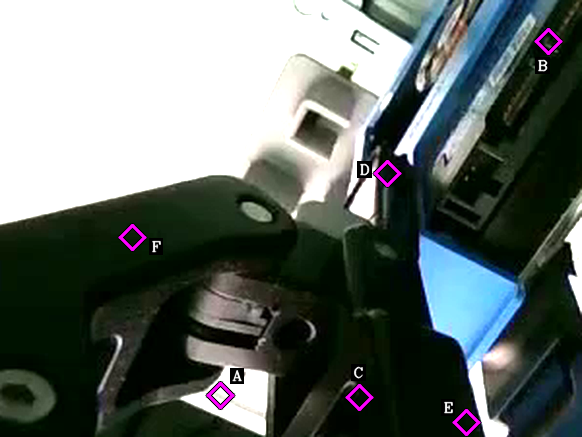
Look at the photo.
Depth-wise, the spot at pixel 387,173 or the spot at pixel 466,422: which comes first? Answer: spot at pixel 466,422
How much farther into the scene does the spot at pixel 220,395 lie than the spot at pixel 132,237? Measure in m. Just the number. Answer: 0.511
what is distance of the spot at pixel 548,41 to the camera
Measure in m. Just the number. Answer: 0.124
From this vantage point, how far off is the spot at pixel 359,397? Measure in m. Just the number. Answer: 0.086
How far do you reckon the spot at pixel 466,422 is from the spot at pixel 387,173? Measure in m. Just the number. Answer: 0.069
